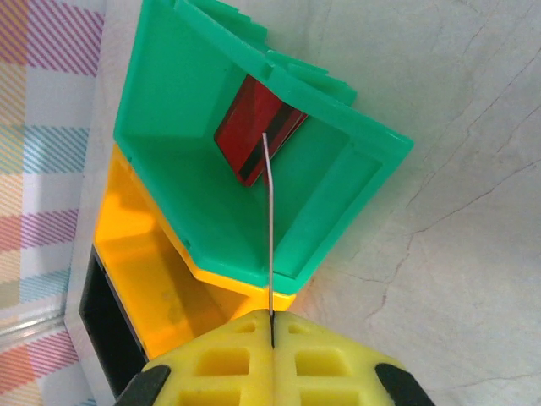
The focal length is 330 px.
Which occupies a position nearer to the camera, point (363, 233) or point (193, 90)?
point (363, 233)

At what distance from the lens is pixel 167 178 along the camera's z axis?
23.5 cm

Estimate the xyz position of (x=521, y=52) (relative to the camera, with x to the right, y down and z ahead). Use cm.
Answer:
(11.3, -6.7, 14.6)

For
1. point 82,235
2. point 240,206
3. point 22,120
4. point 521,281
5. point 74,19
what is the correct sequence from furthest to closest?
point 82,235, point 22,120, point 74,19, point 240,206, point 521,281

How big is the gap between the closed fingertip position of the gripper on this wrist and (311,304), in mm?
162

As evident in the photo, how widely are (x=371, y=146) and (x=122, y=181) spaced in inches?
8.43

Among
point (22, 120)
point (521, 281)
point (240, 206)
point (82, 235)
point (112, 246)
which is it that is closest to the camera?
point (521, 281)

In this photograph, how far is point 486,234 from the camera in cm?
16.4

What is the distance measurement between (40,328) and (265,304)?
2.567 ft

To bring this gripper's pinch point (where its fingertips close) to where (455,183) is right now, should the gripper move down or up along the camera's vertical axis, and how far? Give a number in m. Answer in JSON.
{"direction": "up", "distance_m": 0.046}

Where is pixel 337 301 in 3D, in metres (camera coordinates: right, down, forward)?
(0.049, 0.067, 0.230)

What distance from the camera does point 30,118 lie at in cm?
46.7

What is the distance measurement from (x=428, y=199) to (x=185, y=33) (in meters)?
0.187

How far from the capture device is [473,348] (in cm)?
17.4

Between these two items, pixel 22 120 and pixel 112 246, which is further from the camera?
pixel 22 120

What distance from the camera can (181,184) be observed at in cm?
23.6

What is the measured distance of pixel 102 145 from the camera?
47.8 cm

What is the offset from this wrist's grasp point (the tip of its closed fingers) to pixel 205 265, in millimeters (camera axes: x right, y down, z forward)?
(-37, 1, 103)

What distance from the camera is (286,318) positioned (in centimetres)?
8.4

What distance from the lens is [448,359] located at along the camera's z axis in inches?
7.23

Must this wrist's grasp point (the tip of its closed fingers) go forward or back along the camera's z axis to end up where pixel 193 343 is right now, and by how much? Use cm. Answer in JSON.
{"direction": "back", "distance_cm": 2.1}

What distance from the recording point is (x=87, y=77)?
473 millimetres

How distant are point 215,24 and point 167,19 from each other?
0.222ft

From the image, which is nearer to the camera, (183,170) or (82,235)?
(183,170)

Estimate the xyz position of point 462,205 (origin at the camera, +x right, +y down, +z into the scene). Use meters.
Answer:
(0.101, 0.000, 0.169)

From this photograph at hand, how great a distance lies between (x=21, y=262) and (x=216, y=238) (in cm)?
61.1

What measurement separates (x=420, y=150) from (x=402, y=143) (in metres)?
0.032
